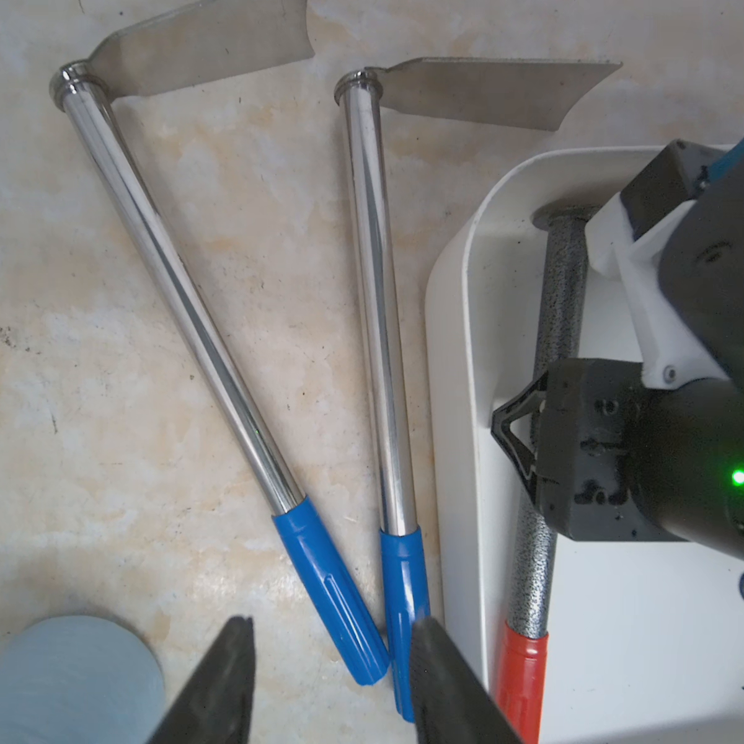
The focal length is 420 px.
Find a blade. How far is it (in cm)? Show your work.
Pixel: (490, 91)
Opposite edges: (384, 90), (582, 96)
Apparent size = sqrt((582 - 384)^2 + (96 - 90)^2) = 198 px
Physical size: about 11.0 cm
Distance from the camera = focal length * physical size / apparent size = 420 * 11.0 / 198 = 23.3 cm
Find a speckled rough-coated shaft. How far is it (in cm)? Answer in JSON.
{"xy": [564, 277], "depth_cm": 21.8}
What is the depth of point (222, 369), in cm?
22.6
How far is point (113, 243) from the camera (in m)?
0.24
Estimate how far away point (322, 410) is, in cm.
25.6
